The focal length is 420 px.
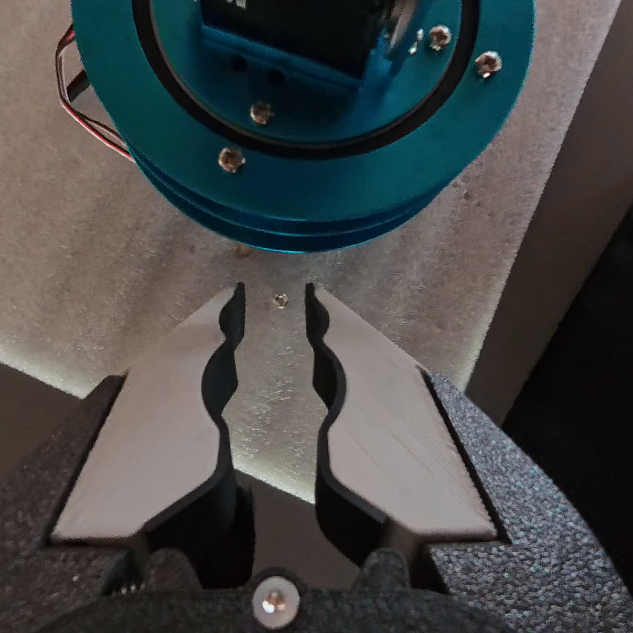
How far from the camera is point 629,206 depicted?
0.204 meters

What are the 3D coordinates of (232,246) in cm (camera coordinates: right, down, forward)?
(-3.7, -2.9, 17.5)

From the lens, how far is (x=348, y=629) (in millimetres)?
49

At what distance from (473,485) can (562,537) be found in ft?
0.043

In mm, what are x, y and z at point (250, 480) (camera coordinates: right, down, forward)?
(-28, 66, 164)

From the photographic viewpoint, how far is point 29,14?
0.577ft

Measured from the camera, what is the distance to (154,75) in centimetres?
10.3

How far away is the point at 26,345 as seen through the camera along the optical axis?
0.158m

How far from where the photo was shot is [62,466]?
0.068 metres

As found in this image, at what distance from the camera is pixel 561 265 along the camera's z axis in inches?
7.70

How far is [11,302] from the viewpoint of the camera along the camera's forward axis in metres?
0.159

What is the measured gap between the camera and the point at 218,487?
0.068 meters

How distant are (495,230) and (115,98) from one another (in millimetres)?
157

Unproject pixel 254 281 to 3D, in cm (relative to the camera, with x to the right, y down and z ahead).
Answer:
(-2.7, -1.4, 17.4)
